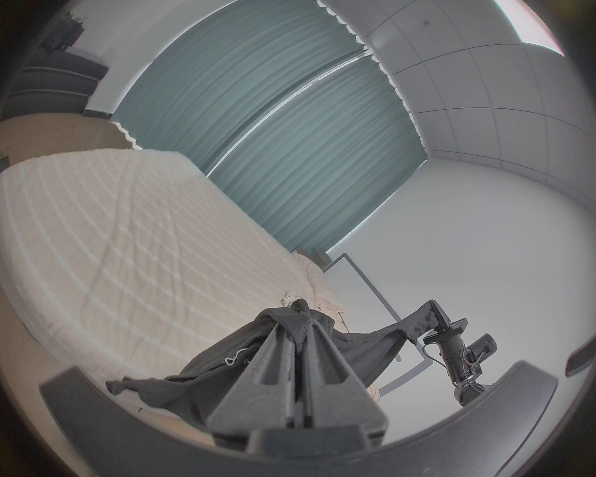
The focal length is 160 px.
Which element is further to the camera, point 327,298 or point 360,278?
point 360,278

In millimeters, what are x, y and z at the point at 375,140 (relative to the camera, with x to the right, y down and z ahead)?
(990, -1246, 1729)

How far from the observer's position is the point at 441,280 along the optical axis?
3.284 feet

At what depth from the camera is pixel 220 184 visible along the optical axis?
162.7 centimetres

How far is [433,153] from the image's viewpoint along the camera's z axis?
71.11 inches

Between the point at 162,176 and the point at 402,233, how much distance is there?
212.6 cm

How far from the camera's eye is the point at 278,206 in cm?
188.1

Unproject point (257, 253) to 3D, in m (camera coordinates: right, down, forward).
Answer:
(-0.271, 0.102, 1.082)

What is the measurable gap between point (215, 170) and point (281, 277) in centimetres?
134.6

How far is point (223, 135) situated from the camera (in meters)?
1.403

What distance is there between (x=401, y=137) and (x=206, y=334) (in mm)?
2760

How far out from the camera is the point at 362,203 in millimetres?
2081

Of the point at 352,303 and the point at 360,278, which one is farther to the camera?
the point at 360,278

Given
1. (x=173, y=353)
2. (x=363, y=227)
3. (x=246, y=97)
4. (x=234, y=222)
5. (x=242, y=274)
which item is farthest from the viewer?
(x=363, y=227)

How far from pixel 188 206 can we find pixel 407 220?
2050mm

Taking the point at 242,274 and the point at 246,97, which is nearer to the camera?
the point at 242,274

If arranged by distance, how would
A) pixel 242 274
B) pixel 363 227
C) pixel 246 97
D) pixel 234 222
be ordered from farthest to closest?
1. pixel 363 227
2. pixel 246 97
3. pixel 234 222
4. pixel 242 274

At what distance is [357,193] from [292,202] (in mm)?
870

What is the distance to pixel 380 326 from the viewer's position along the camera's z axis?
1128 millimetres

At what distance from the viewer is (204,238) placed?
2.279 feet

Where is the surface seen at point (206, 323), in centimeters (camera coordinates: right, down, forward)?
(-27.0, 25.3, 40.5)

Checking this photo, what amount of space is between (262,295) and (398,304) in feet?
3.687

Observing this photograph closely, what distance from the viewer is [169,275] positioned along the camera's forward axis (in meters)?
0.409
